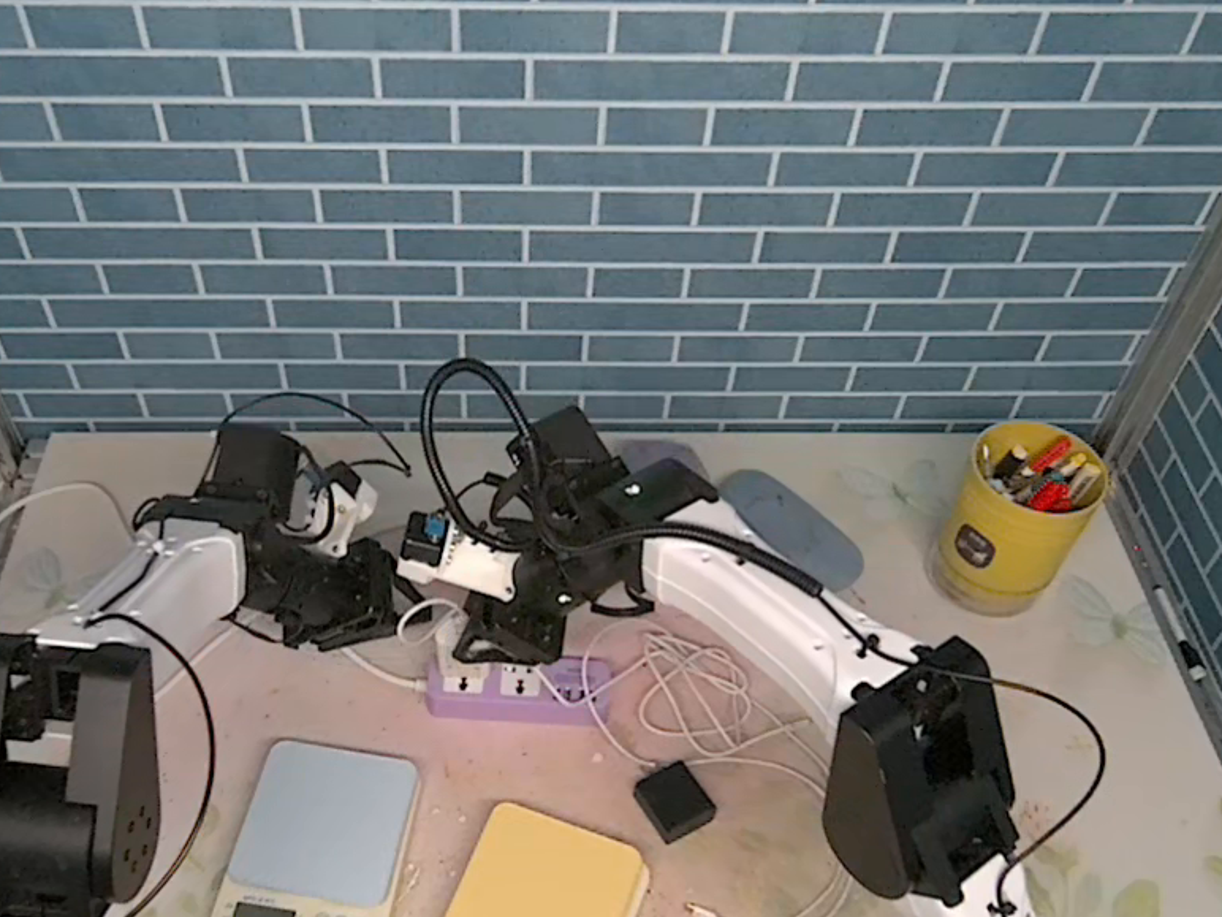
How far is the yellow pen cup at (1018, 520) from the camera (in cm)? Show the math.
Edges: (952, 496), (1083, 543)
True span ≈ 12.5 cm
Span in pixels = √((1083 - 952)² + (543 - 496)²) = 139 px
Focal length ≈ 1170 px
Depth = focal length × true span / span in pixels = 1170 × 12.5 / 139 = 105.2 cm
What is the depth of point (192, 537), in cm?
70.8
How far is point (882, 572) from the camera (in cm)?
110.8
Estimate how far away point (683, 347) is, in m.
1.177
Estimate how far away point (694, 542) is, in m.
0.712
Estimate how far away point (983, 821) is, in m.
0.643
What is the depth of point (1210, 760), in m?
1.005
